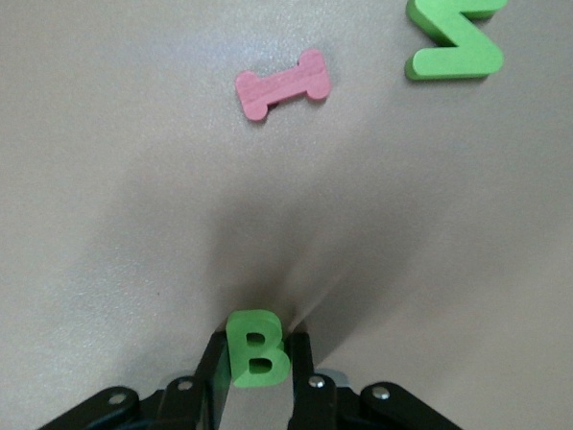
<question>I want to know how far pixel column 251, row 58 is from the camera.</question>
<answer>About 0.134 meters.</answer>
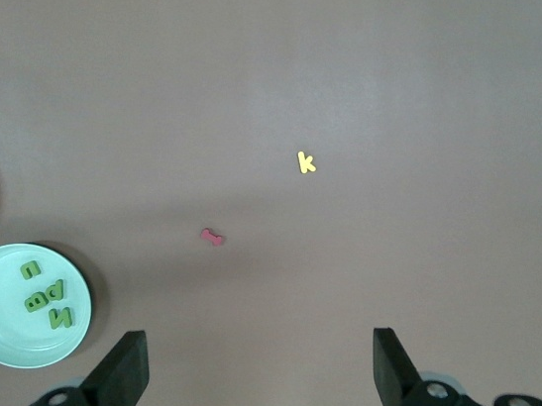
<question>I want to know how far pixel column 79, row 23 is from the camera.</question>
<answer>About 0.568 meters.</answer>
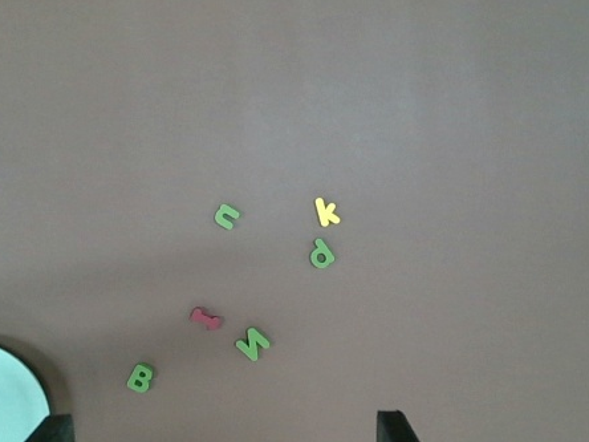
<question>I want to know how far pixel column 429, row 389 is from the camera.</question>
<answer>About 0.622 meters.</answer>
